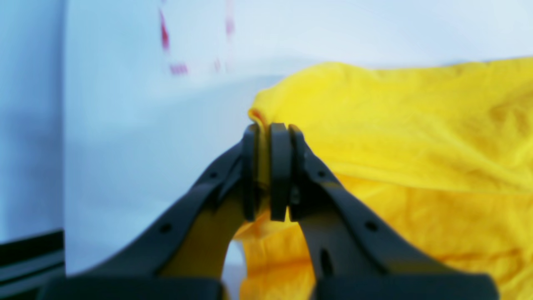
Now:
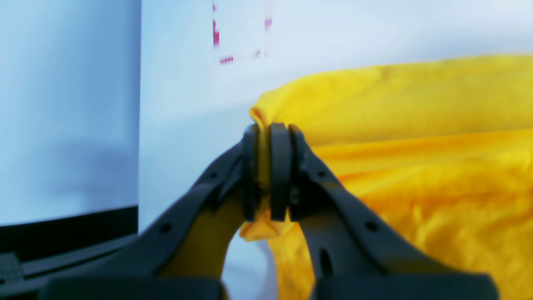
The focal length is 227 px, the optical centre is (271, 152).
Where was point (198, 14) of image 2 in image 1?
[145, 11]
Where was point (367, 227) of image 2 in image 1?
on the gripper
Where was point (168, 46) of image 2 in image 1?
[107, 45]
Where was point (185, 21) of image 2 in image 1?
[129, 17]
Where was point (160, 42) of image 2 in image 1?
[96, 39]
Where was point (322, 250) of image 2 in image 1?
on the gripper
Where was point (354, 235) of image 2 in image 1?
on the gripper
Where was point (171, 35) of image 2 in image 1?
[110, 31]
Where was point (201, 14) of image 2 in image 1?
[149, 12]
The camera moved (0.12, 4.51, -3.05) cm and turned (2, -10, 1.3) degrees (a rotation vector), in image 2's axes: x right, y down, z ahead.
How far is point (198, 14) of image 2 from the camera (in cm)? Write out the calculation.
In image 1: (145, 11)
Lens distortion: small
With the camera's turn undone = (145, 11) rotated by (-2, 10, -1.3) degrees = (192, 34)
Shift in y = 34 − 14 = 20 px
Pixels from centre = 34 − 152 = -118 px
Depth = (focal length × move down − pixels from centre × move ahead) / shift = (227 × 4.51 − (-118) × (-3.05)) / 20 = (1023.77 − 359.9) / 20 = 663.87 / 20 = 33.2 cm
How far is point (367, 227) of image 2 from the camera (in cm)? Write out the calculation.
In image 1: it moves with the camera, so can't triangulate
Depth ≈ 6.3 cm
